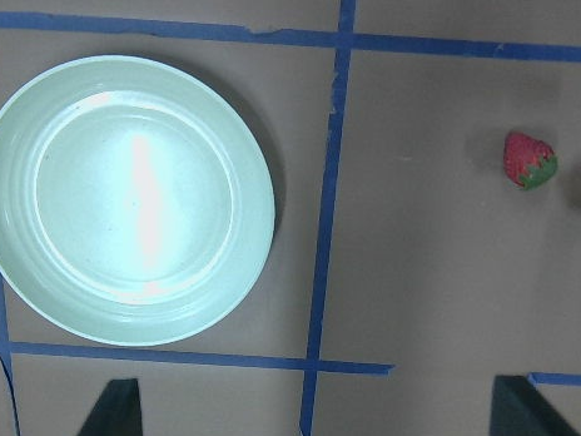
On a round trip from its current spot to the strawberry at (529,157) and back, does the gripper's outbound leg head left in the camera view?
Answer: No.
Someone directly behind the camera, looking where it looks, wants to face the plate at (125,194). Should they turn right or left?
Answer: Left.
